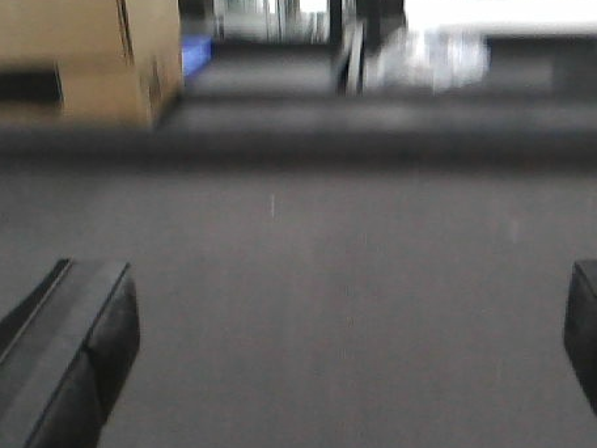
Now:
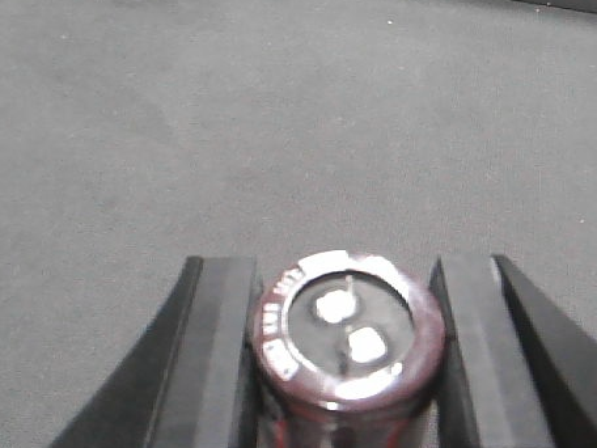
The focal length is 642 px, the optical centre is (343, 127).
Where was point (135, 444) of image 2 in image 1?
on the gripper
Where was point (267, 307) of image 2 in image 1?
moved
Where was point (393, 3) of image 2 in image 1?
[274, 194]
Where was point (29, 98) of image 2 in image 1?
out of view
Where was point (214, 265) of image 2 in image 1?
on the gripper
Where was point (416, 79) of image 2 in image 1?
[305, 263]
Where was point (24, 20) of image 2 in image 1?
out of view
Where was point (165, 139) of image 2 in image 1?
hidden
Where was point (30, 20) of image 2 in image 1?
out of view
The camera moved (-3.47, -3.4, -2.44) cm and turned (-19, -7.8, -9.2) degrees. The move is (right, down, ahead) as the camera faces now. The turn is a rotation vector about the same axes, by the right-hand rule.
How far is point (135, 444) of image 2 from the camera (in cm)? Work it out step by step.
Match in image 1: it moves with the camera, so can't triangulate
Depth by eye ≈ 7.3 cm
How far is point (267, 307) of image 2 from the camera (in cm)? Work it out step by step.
Match in image 1: it moved, so can't triangulate
Depth by eye ≈ 9.8 cm
